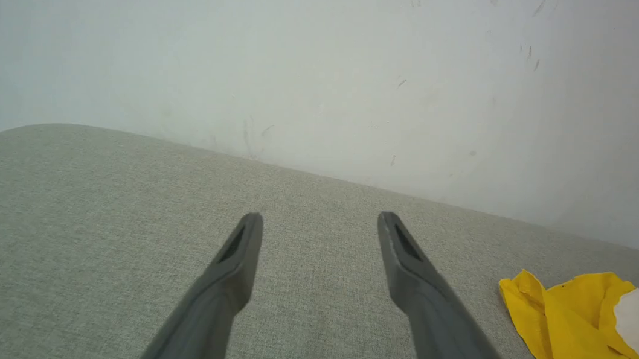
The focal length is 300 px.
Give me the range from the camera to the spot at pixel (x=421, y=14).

393 millimeters

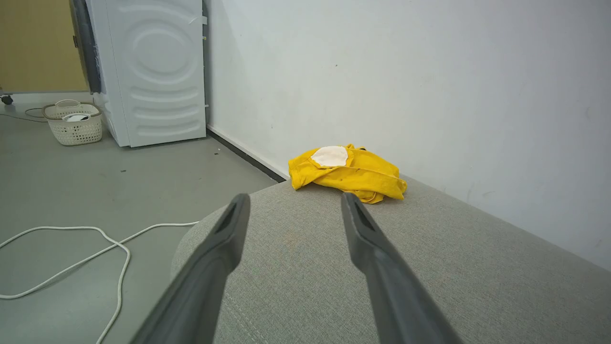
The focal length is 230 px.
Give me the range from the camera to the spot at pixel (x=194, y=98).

1338 millimeters

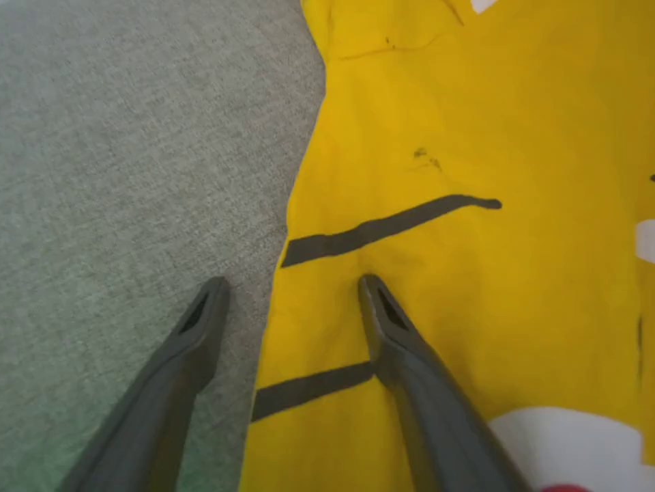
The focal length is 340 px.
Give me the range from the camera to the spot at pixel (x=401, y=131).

120 millimeters

